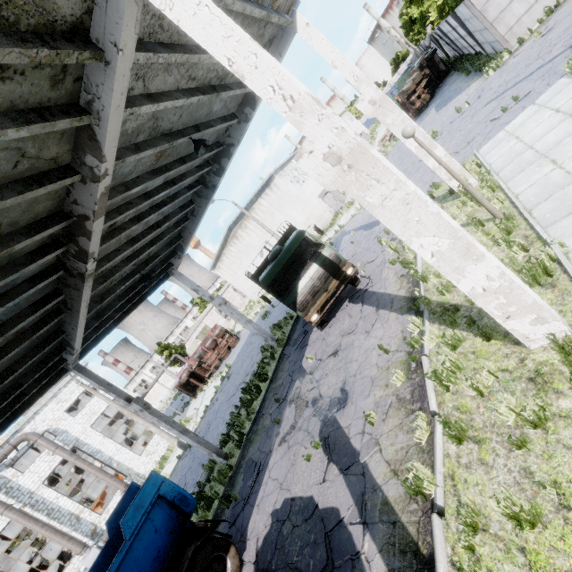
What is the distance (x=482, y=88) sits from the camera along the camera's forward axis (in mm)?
15734

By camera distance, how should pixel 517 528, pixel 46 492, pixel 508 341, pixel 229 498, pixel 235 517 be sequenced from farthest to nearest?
1. pixel 46 492
2. pixel 229 498
3. pixel 235 517
4. pixel 508 341
5. pixel 517 528

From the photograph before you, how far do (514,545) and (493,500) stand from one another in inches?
19.5

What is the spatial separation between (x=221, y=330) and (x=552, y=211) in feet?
97.7

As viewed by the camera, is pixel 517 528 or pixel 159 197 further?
pixel 159 197

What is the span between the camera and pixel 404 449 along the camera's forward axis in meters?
5.50

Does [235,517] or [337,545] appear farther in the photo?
[235,517]

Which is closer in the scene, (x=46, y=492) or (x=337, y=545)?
(x=337, y=545)

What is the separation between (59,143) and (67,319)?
637 centimetres

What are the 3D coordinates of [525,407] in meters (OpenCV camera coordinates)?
(3.38, 1.72, 4.03)

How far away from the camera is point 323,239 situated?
94.1 feet

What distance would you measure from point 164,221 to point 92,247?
5437mm

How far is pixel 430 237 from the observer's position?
4.11 metres

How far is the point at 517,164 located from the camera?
843cm

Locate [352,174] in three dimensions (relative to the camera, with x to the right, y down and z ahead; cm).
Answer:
(91, -153, 393)

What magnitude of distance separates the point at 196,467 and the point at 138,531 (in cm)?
1049

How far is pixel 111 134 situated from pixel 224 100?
221 inches

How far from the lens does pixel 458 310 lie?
6594 mm

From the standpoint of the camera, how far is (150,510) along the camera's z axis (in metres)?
6.89

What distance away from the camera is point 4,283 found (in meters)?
5.80

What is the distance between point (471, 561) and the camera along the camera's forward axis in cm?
363

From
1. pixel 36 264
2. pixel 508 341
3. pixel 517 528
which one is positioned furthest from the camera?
pixel 36 264

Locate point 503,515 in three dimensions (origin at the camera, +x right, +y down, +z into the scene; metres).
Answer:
(2.55, 2.68, 3.35)
